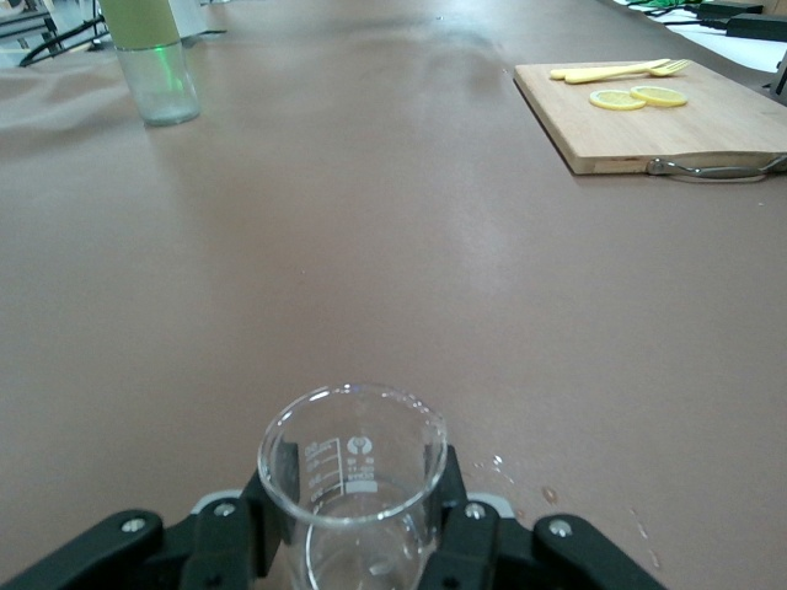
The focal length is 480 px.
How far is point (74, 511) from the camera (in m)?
0.186
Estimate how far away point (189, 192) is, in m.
0.415
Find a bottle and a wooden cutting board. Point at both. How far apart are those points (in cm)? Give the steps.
Bottle: pixel (143, 30), depth ≈ 51.1 cm
Wooden cutting board: pixel (731, 125), depth ≈ 44.4 cm
Difference across the image ≈ 60.4 cm
Depth difference = 51.1 - 44.4 = 6.7 cm
Distance = √(difference across the image² + depth difference²) = √(60.4² + 6.7²) = 60.8 cm
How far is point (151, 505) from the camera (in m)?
0.187
